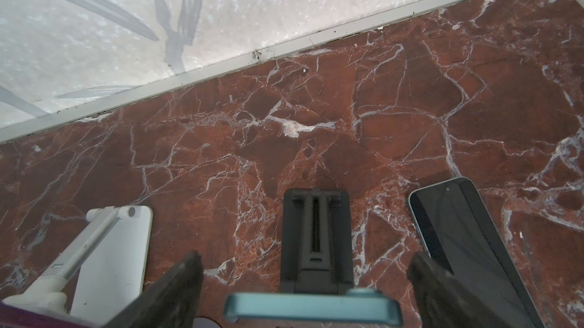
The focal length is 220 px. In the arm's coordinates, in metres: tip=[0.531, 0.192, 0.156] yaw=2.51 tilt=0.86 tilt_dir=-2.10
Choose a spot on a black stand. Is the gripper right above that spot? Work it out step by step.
Black stand: pixel (315, 230)
Going straight down, the gripper lands at: (311, 249)
Offset right in the image ≈ 0.002 m
Offset up in the image ≈ 0.013 m
Image right, in the arm's axes = (cos(yaw), sin(yaw)) = (cos(2.51), sin(2.51)) = (-0.807, 0.590)
Image up, in the arm's axes = (-sin(yaw), cos(yaw)) = (-0.590, -0.807)
Move = offset right * image right + offset up * image up = 0.002 * (-0.807, 0.590) + 0.013 * (-0.590, -0.807) = (-0.009, -0.009) m
Target = tip + move = (0.531, 0.192) + (-0.009, -0.009) = (0.522, 0.183) m
Length of the move = sqrt((-0.009)^2 + (-0.009)^2) = 0.013 m
Lined up (within 0.02 m)? 0.013 < 0.02, so yes
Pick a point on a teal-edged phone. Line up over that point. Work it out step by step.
Teal-edged phone: pixel (313, 306)
Going straight down, the gripper lands at: (311, 249)
Offset right in the image ≈ 0.006 m
Offset up in the image ≈ -0.012 m
Image right, in the arm's axes = (cos(yaw), sin(yaw)) = (cos(2.51), sin(2.51)) = (-0.807, 0.590)
Image up, in the arm's axes = (-sin(yaw), cos(yaw)) = (-0.590, -0.807)
Move = offset right * image right + offset up * image up = 0.006 * (-0.807, 0.590) + (-0.012) * (-0.590, -0.807) = (0.002, 0.013) m
Target = tip + move = (0.531, 0.192) + (0.002, 0.013) = (0.533, 0.205) m
Length of the move = sqrt(0.002^2 + 0.013^2) = 0.013 m
Lined up before the move (within 0.02 m)? 0.013 < 0.02, so yes
